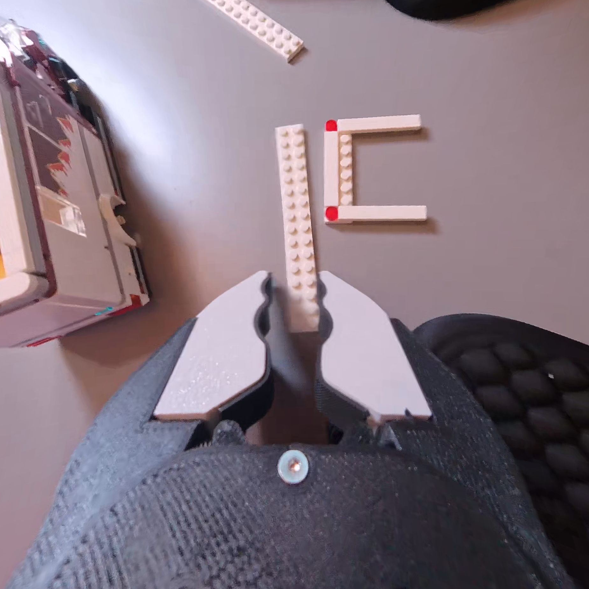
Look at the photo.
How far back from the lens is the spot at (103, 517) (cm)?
about 4 centimetres
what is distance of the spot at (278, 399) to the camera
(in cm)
about 14 centimetres
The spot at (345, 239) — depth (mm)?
about 151 millimetres
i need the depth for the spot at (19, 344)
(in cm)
about 13 centimetres
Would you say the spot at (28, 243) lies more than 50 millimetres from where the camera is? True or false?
true
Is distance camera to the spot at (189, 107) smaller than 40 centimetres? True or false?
true
